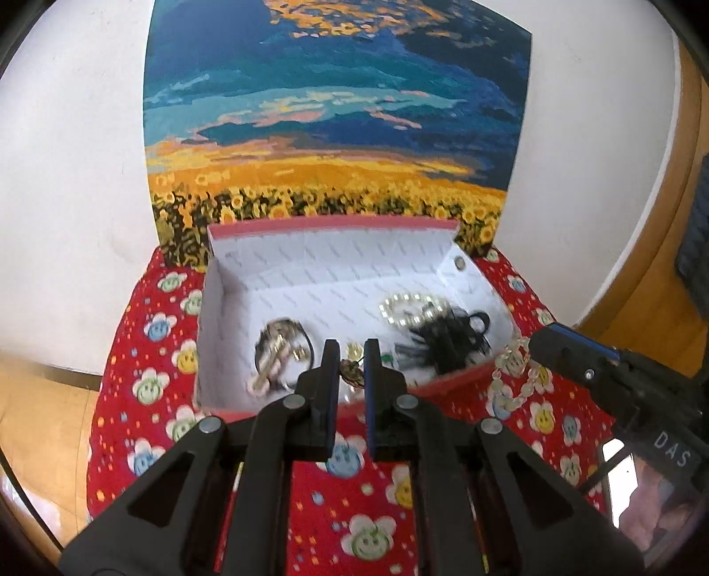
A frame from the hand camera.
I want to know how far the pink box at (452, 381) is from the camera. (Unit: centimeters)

about 19 cm

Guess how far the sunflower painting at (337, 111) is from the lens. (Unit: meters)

about 0.24 m

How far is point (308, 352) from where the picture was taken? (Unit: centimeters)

about 24 cm

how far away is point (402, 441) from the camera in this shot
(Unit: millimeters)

about 68 mm

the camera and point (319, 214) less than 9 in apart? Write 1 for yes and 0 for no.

0

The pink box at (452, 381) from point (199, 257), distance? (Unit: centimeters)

about 31 cm

